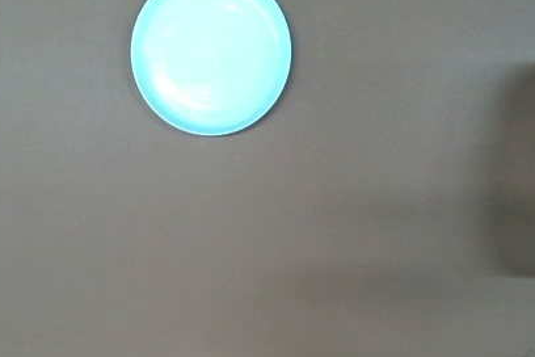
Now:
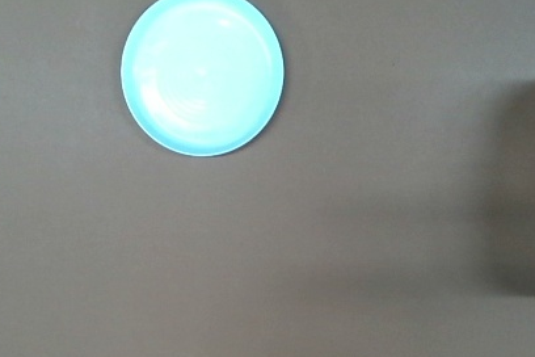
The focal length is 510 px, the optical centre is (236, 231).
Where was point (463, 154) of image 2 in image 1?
[468, 135]
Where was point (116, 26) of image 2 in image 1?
[125, 6]
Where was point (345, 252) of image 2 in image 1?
[350, 232]
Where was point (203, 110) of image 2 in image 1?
[212, 90]
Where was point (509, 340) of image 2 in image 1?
[511, 320]
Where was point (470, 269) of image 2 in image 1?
[473, 250]
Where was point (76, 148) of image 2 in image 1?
[86, 128]
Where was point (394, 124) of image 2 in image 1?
[400, 104]
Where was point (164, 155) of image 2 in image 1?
[173, 135]
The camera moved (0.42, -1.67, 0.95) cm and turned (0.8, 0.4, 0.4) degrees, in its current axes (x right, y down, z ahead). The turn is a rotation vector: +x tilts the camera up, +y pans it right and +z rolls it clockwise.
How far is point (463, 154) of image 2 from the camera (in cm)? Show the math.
In image 1: (468, 135)
Lens distortion: small
With the camera's turn undone = (468, 135) rotated by (-0.8, -0.4, -0.4) degrees = (462, 141)
Shift in y = 141 - 154 = -13 px
Pixels from centre = 141 - 231 = -90 px
Depth = (focal length * move down - pixels from centre * move ahead) / shift = (510 * (-1.67) - (-90) * 0.95) / (-13) = (-851.7 - (-85.5)) / (-13) = -766.2 / (-13) = 58.9 cm
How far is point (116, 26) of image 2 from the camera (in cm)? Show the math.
In image 1: (125, 6)
Lens distortion: small
With the camera's turn undone = (125, 6) rotated by (-0.8, -0.4, -0.4) degrees = (120, 15)
Shift in y = 15 - 26 = -11 px
Pixels from centre = 15 - 231 = -216 px
Depth = (focal length * move down - pixels from centre * move ahead) / shift = (510 * (-1.67) - (-216) * 0.95) / (-11) = (-851.7 - (-205.2)) / (-11) = -646.5 / (-11) = 58.8 cm
